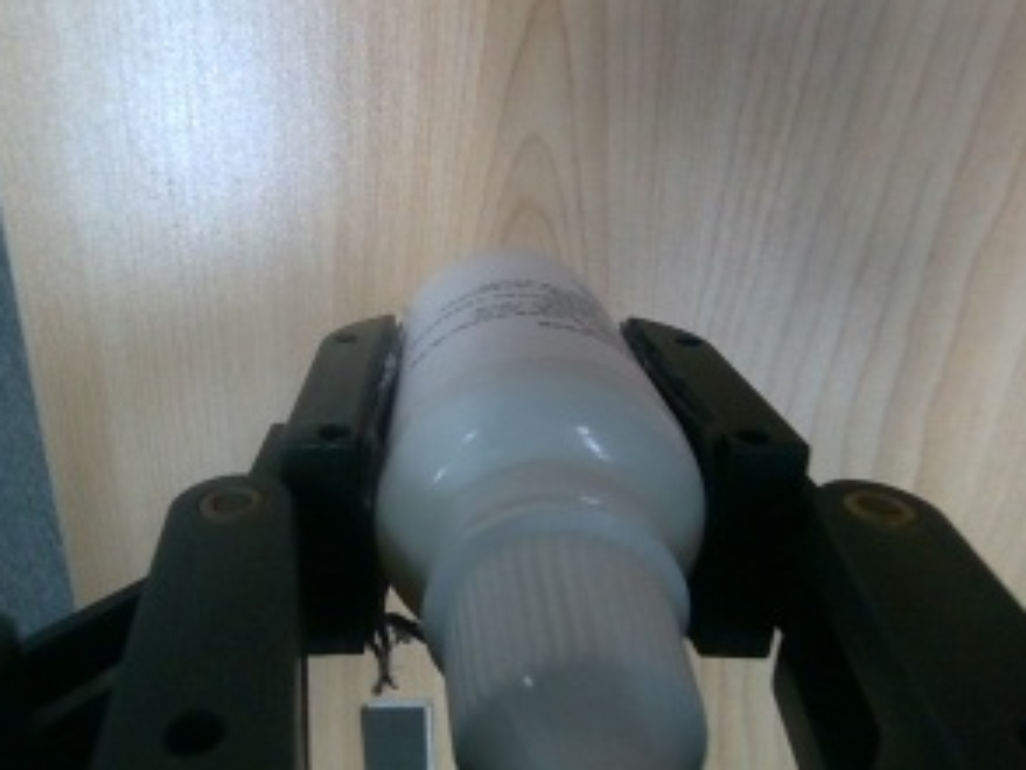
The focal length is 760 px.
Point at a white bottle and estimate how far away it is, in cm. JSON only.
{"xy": [541, 495], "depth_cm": 6.7}
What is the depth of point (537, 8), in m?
0.164
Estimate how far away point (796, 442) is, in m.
0.075
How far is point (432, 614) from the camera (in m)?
0.066
